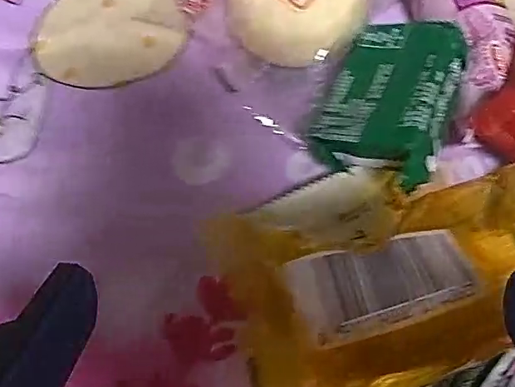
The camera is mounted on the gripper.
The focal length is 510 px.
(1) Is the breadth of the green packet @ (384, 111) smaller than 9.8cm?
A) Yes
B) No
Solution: A) Yes
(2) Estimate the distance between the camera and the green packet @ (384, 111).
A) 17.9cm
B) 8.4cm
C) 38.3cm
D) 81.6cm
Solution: A) 17.9cm
